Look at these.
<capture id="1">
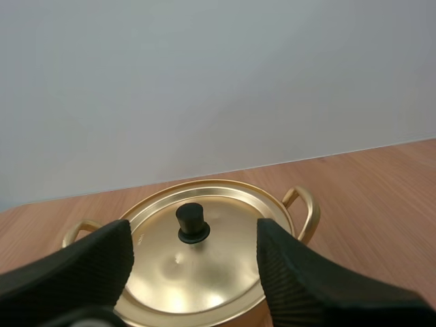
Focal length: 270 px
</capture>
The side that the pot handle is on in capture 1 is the left.
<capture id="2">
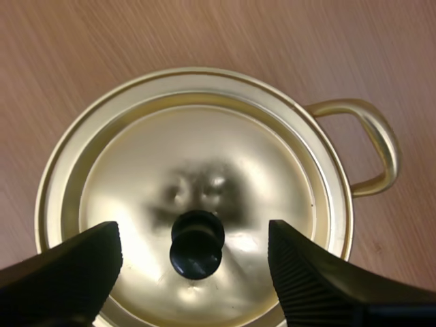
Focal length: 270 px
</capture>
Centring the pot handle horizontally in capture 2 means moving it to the left.
